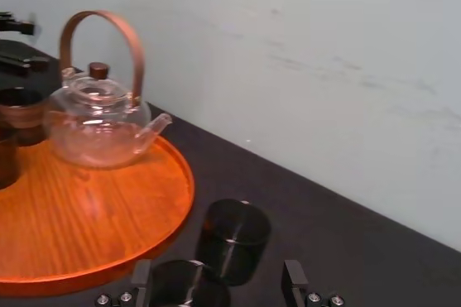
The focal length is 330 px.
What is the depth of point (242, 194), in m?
0.455
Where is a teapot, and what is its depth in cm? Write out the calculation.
Location: (98, 125)
Edge pixels: (67, 23), (123, 164)
Apparent size = √((123 - 67)² + (164 - 23)²) = 152 px
Real size ≈ 18.8 cm
Distance = focal length · real size / apparent size = 330 · 18.8 / 152 = 40.8 cm
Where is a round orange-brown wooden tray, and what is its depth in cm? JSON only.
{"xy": [67, 229], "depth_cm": 33.4}
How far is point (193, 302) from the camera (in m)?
0.279
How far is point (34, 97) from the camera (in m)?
0.456
